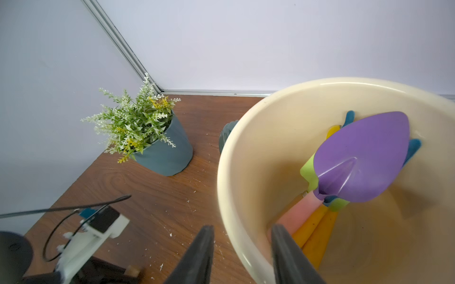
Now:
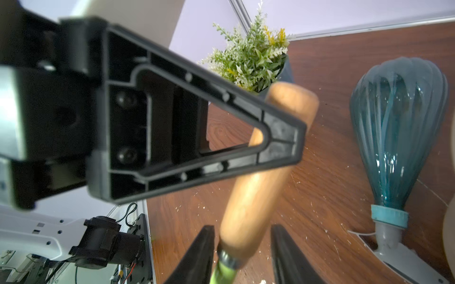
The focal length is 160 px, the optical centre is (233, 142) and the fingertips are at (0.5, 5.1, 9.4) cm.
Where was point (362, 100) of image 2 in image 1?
[221, 144]
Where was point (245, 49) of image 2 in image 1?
[135, 110]
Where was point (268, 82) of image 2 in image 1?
[157, 135]
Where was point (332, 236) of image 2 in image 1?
[218, 244]
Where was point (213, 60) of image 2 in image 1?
[102, 118]
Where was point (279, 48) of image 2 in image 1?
[162, 113]
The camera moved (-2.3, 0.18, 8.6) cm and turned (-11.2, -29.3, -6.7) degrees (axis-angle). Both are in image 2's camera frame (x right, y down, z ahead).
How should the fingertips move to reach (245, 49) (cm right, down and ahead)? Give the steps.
Same point in image 1: (135, 110)
Lens distortion: small, but non-square pixels can throw off triangulation
Estimated depth ≈ 24.8 cm
Right of the camera ≈ 1.9 cm
Down from the camera ≈ -13.5 cm
Offset = (right, down, depth) − fingertips = (1.9, -13.5, 24.8) − (0.5, 5.1, 9.4) = (1.4, -18.6, 15.4) cm
Between the fingers? no
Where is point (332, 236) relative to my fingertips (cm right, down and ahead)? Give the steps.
Same point in image 1: (218, 244)
Lens distortion: small
Without the rotation = (218, 244) rotated by (11.2, 29.3, 6.7) degrees = (291, 212)
Shift in x = 291 − 332 = -41 px
Pixels from centre = 291 − 233 = 58 px
Depth = (focal length × move right − pixels from centre × move ahead) ÷ shift = (160 × (-2.3) − 58 × 8.6) ÷ (-41) = (-368 − 498.8) ÷ (-41) = -866.8 ÷ (-41) = 21.1 cm
Right of the camera ≈ 13.1 cm
Down from the camera ≈ 11.6 cm
Offset = (right, down, depth) − fingertips = (13.1, 11.6, 21.1) − (0.5, 5.1, 9.4) = (12.6, 6.5, 11.7) cm
Between the fingers? no
